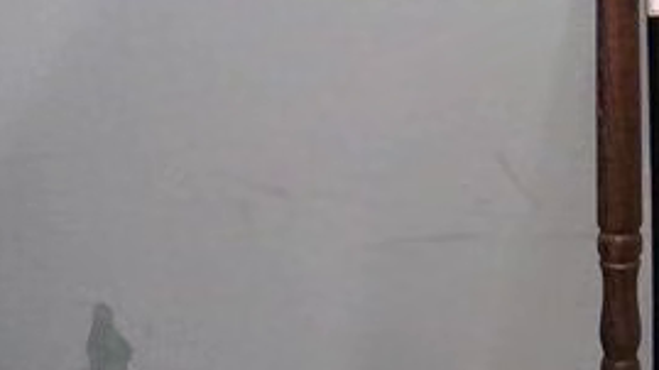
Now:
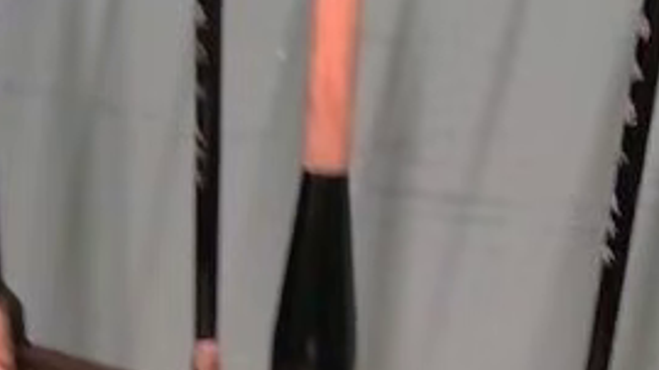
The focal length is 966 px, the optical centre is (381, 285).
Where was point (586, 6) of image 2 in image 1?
out of view
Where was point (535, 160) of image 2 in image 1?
out of view
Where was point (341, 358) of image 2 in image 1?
out of view
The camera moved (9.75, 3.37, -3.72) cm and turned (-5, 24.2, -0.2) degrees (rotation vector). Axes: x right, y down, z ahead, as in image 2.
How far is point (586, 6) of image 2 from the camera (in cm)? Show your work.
Match in image 1: out of view, so can't triangulate
Depth ~ 34.9 cm
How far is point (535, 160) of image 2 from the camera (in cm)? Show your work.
Match in image 1: out of view, so can't triangulate
Depth ~ 37.6 cm
